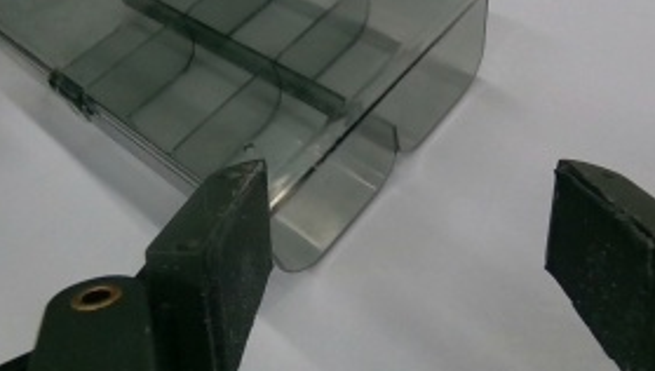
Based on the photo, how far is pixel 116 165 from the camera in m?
0.231

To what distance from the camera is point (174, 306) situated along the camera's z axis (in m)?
0.072

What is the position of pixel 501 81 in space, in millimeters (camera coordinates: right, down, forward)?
(75, -45, 212)

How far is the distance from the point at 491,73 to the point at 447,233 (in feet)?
0.264

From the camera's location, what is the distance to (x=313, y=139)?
153 mm

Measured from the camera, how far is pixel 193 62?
0.252 m

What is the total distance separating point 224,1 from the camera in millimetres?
249

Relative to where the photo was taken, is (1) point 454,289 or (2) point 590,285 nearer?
(2) point 590,285

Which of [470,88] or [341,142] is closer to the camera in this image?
[341,142]

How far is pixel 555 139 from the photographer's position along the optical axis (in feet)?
0.621

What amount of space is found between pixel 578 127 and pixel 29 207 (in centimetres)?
22.8

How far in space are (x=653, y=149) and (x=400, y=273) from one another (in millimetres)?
106

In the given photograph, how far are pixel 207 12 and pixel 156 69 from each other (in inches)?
1.42

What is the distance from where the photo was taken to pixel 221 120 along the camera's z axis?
7.98 inches

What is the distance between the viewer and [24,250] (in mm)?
217

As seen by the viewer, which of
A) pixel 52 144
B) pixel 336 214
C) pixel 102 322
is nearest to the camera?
pixel 102 322

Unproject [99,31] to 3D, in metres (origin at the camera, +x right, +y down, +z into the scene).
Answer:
(-0.116, -0.080, 0.276)

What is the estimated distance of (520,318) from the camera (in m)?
0.156

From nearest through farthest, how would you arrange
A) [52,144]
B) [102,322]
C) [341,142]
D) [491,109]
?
[102,322] < [341,142] < [491,109] < [52,144]

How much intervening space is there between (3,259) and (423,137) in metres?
0.174

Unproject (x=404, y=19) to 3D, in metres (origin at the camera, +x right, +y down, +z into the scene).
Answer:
(0.036, -0.076, 0.232)

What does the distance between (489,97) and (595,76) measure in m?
0.045

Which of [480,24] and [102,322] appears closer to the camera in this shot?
[102,322]
